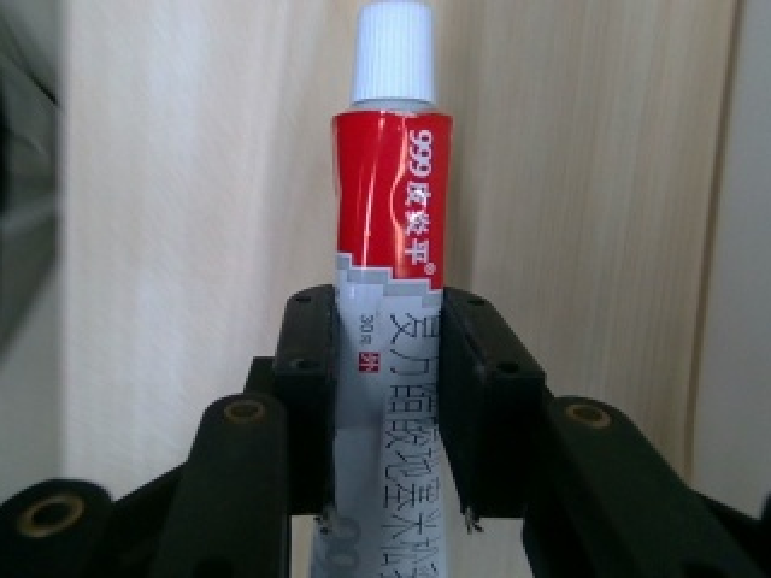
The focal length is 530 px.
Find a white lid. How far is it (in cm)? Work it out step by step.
Location: (393, 61)
Endpoints: (357, 51), (432, 51)
Size in pixels = 432 - 357 = 75 px
Real size ≈ 1.3 cm
Depth = focal length · real size / size in pixels = 530 · 1.3 / 75 = 9.2 cm
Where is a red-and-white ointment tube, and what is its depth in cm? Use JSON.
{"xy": [379, 535], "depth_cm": 9.2}
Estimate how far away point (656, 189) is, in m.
0.136
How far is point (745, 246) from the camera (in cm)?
12.0
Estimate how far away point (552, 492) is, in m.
0.068
